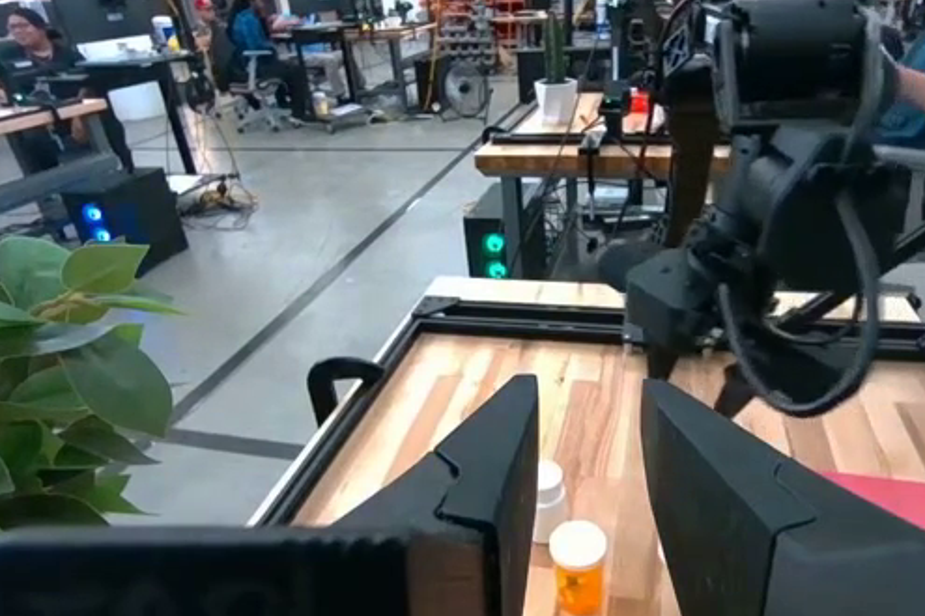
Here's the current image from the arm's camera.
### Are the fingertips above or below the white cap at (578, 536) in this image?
The fingertips appear above the white cap at (578, 536) in the image.

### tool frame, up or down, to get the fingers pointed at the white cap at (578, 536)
For pointing at the white cap at (578, 536), the required vertical shift in the end effector's frame is down.

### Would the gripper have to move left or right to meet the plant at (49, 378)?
Left, I think.

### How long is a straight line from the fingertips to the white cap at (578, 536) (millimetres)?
The fingertips are 416 millimetres from the white cap at (578, 536).

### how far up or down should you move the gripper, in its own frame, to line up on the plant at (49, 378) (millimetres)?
The up/down move of the end effector in its own frame that lines it up with the plant at (49, 378) is 33 millimetres down.

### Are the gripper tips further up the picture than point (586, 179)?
No.

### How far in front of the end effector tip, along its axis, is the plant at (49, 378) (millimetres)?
Close to 78 millimetres.

